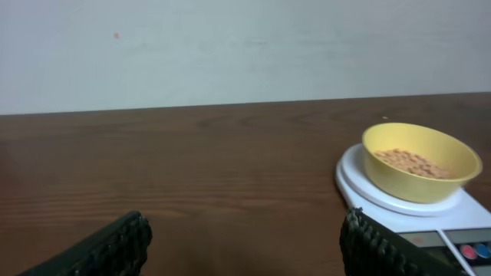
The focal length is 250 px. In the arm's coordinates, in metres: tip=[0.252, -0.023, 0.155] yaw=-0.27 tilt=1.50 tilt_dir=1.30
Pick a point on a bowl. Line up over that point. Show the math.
Bowl: pixel (413, 184)
Where the gripper would land: below the image
Gap right in the image: about 0.175 m
Gap up in the image: about 0.133 m
Image right, in the arm's axes = (cos(yaw), sin(yaw)) = (cos(-0.27), sin(-0.27)) = (0.964, -0.267)
Image up, in the arm's axes = (-sin(yaw), cos(yaw)) = (0.267, 0.964)
Move = gap right * image right + gap up * image up = 0.175 * (0.964, -0.267) + 0.133 * (0.267, 0.964) = (0.204, 0.081) m
Target = tip + move = (0.252, -0.023) + (0.204, 0.081) = (0.456, 0.058) m
Distance to move = sqrt(0.204^2 + 0.081^2) = 0.219 m
Lined up already (within 0.02 m)? 0.219 >= 0.02, so no
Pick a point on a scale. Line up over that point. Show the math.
Scale: pixel (383, 205)
Where the gripper would land: below the image
Gap right in the image: about 0.158 m
Gap up in the image: about 0.142 m
Image right, in the arm's axes = (cos(yaw), sin(yaw)) = (cos(-0.27), sin(-0.27)) = (0.964, -0.267)
Image up, in the arm's axes = (-sin(yaw), cos(yaw)) = (0.267, 0.964)
Move = gap right * image right + gap up * image up = 0.158 * (0.964, -0.267) + 0.142 * (0.267, 0.964) = (0.190, 0.095) m
Target = tip + move = (0.252, -0.023) + (0.190, 0.095) = (0.442, 0.072) m
Distance to move = sqrt(0.190^2 + 0.095^2) = 0.212 m
Lined up already (within 0.02 m)? 0.212 >= 0.02, so no
